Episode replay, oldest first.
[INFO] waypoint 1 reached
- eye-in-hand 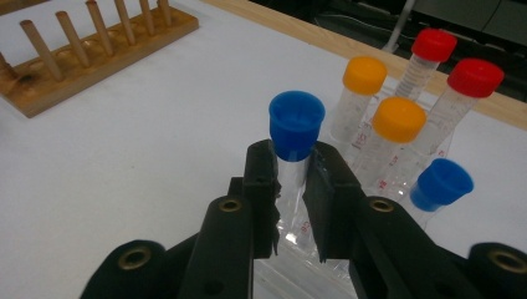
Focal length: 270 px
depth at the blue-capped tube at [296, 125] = 7cm
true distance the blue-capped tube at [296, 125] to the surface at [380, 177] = 10cm
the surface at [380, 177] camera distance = 15cm
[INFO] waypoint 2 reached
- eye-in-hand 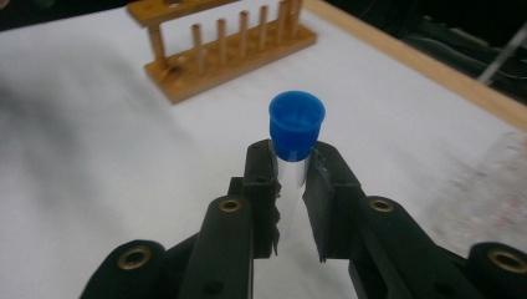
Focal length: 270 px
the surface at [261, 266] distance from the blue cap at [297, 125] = 16cm
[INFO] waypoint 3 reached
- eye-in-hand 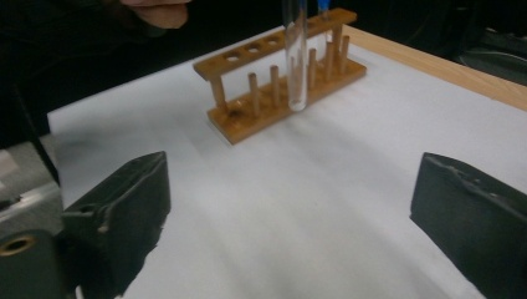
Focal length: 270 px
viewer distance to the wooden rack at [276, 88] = 33cm
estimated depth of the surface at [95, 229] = 6cm
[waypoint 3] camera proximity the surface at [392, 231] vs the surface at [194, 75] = the surface at [392, 231]
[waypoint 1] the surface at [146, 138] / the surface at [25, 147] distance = 10cm
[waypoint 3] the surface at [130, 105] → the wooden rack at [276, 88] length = 24cm
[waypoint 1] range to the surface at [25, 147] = 24cm
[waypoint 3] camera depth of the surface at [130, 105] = 42cm
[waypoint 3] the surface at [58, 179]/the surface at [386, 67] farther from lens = the surface at [386, 67]
